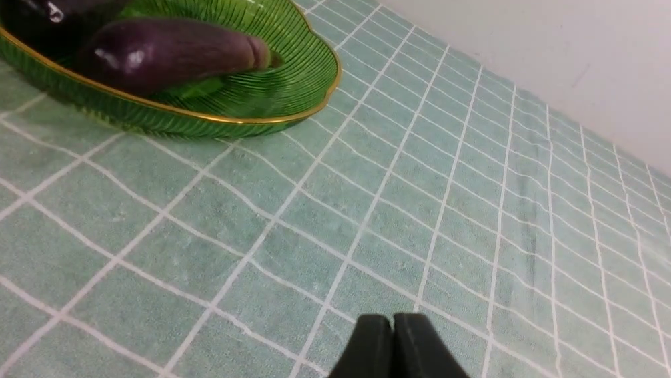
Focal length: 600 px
**Question:** Which is nearer to the camera, would you say: the spot at <486, 233> or the spot at <129, 181>?
**Answer:** spot at <129, 181>

**Question:** What's the z-distance of the spot at <341, 202> from the camera? (in centimetres)
**Answer:** 39.5

**Question:** Which of the spot at <568, 315> or the spot at <221, 202> is the shorter distance from the camera?
**Answer:** spot at <221, 202>

**Question:** depth of the spot at <393, 310>
(in centimetres)
**Answer:** 33.7

